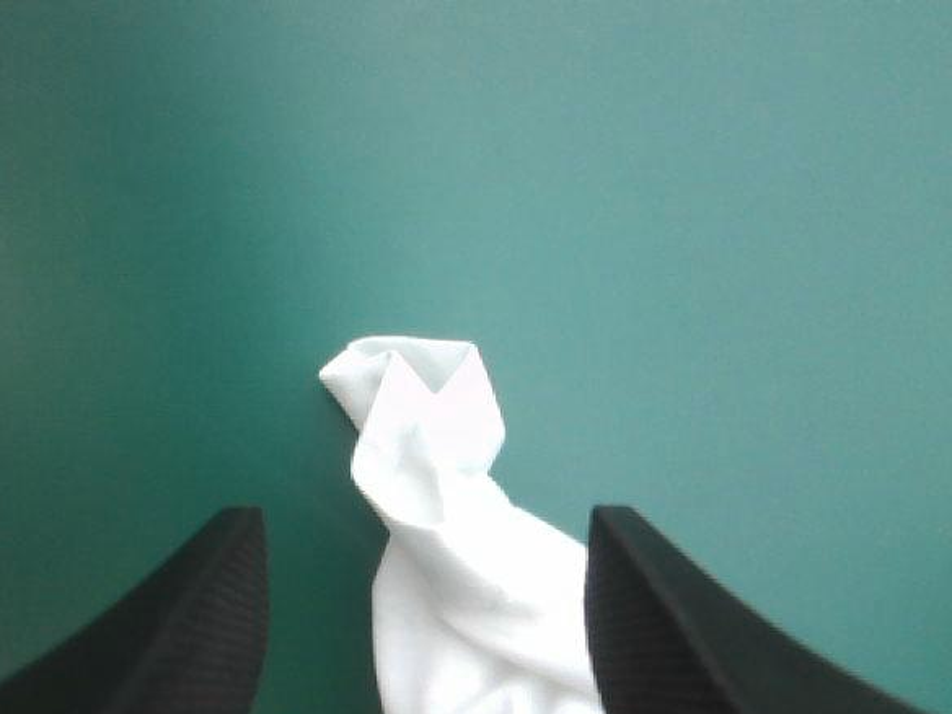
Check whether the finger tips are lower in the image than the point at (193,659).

no

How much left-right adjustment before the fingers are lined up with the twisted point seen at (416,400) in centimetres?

left by 0.3

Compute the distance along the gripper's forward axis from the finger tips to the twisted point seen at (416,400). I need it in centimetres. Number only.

8.4

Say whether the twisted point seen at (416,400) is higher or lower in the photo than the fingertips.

higher

